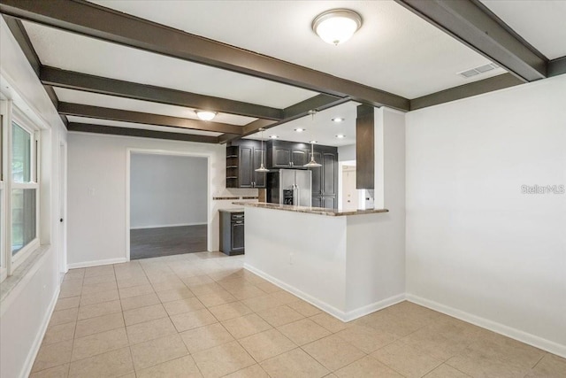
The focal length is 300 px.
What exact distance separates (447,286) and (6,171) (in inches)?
161

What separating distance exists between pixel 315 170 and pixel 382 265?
3873mm

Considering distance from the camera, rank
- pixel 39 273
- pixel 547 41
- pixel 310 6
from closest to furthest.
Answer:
pixel 310 6 < pixel 547 41 < pixel 39 273

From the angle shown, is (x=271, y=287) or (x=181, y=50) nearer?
(x=181, y=50)

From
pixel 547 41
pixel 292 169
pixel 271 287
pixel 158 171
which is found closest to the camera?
pixel 547 41

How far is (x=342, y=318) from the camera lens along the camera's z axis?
123 inches

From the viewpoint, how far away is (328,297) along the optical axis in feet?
11.0

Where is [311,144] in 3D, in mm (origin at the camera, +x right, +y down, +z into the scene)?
(621, -955, 6387)

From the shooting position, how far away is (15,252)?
2.38 m

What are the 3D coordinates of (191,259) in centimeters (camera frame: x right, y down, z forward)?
(-176, 136, 569)

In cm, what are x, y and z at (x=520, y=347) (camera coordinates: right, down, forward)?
(210, 140, 261)

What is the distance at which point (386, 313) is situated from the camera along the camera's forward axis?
3.29 meters

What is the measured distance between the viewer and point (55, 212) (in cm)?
366

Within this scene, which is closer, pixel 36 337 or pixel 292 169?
pixel 36 337

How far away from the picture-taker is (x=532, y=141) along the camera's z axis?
266 centimetres

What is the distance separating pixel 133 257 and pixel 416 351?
17.4 ft

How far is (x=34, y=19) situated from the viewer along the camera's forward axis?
67.0 inches

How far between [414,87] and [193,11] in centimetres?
238

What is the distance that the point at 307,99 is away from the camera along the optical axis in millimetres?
3678

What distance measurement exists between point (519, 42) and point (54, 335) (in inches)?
182

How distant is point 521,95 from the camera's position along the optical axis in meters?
2.73

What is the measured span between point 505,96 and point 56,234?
205 inches

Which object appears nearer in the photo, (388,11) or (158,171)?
(388,11)
